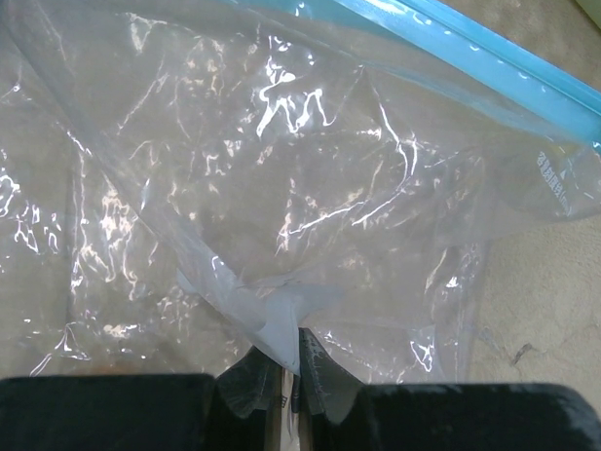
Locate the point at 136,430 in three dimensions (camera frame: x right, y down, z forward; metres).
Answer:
(-0.012, 0.015, 0.031)

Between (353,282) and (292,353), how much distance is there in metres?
0.07

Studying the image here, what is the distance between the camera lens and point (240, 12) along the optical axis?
171 mm

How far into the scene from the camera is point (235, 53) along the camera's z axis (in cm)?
17.5

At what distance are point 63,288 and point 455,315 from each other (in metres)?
0.17

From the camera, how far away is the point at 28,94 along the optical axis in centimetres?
17.5

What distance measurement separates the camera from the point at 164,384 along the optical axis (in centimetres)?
3.4

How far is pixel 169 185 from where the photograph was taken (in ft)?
0.58

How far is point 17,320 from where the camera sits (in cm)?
17.8

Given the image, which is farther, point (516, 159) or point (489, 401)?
point (516, 159)

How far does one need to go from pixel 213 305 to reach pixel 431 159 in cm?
11.1

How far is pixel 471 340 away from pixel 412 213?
2.49 inches

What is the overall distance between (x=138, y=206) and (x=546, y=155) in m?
0.17

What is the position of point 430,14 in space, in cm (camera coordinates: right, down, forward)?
(3.4, -5.5, 11.0)

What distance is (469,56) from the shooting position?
4.51 inches

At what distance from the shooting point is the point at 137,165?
177 millimetres

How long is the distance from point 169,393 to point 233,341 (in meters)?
0.15

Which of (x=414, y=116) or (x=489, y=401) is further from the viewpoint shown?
(x=414, y=116)

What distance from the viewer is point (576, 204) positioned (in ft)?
0.60

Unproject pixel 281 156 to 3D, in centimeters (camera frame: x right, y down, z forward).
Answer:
(-0.8, -2.9, 17.8)
